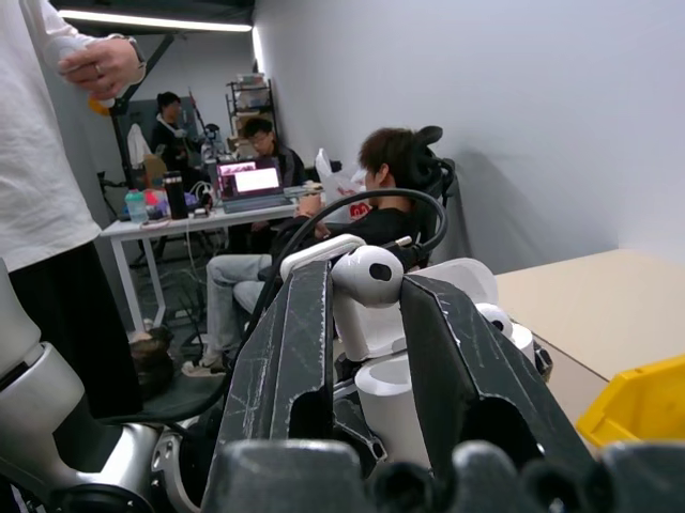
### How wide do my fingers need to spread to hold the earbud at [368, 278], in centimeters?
1.6 cm.

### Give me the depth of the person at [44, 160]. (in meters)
0.779 m.

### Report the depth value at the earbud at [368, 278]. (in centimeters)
9.9 cm.

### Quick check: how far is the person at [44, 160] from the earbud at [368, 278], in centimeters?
89.2 cm.

